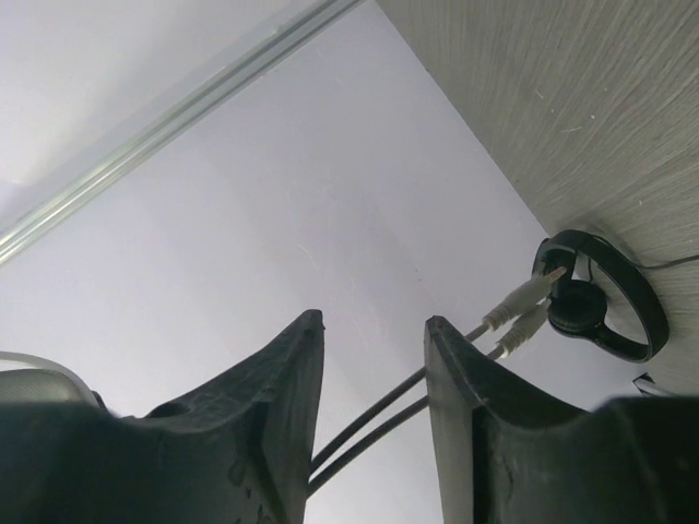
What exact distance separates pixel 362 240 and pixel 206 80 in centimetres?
35.3

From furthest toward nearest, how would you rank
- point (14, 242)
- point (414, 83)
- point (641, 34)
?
1. point (14, 242)
2. point (414, 83)
3. point (641, 34)

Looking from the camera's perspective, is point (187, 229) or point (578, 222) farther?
point (187, 229)

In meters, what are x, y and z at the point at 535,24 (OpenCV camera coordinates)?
(0.130, -0.166, 0.321)

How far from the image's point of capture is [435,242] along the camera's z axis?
0.709 metres

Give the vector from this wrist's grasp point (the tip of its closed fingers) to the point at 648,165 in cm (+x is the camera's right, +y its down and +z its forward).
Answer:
(18.9, -8.4, 14.8)

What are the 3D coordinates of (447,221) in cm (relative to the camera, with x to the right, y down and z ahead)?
(14.9, -6.2, 70.9)

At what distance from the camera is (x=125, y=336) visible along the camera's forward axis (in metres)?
0.792

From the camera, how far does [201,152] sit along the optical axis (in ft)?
2.583

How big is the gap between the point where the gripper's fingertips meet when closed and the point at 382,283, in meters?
0.571

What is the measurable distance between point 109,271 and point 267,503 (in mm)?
818

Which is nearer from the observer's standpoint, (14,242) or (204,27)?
(204,27)

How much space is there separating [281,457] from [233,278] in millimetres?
691

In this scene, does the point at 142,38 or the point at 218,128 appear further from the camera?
the point at 218,128

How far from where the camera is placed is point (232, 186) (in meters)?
0.773

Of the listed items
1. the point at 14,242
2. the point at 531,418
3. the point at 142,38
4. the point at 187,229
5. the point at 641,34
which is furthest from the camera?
the point at 14,242

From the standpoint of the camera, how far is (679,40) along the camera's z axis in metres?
0.213

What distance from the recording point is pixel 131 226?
802 millimetres

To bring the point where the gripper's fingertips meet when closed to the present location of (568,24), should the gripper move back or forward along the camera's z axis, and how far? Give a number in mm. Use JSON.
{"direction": "forward", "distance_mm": 136}

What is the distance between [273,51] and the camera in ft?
2.487

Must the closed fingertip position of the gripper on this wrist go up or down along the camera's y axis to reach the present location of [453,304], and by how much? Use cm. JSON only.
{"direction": "down", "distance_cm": 4.3}

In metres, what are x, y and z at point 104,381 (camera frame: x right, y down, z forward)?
(-0.399, 0.196, 0.795)

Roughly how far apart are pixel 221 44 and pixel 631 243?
629mm

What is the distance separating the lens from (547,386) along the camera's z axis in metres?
0.669

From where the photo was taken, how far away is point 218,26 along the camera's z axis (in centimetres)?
69.0

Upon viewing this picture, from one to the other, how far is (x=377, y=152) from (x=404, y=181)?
6.4 cm

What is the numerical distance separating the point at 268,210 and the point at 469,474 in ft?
2.315
